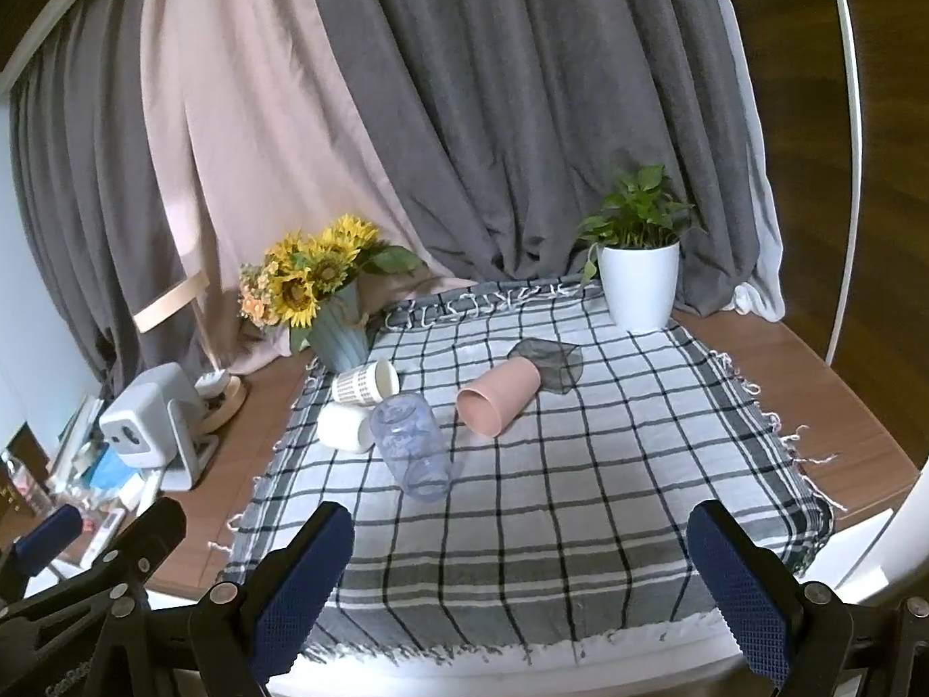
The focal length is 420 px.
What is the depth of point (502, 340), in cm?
72.6
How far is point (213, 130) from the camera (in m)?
0.52
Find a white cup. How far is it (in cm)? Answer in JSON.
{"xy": [342, 423], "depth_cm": 51.8}
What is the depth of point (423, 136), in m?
0.60
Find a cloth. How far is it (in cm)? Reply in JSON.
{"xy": [556, 536], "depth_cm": 39.8}
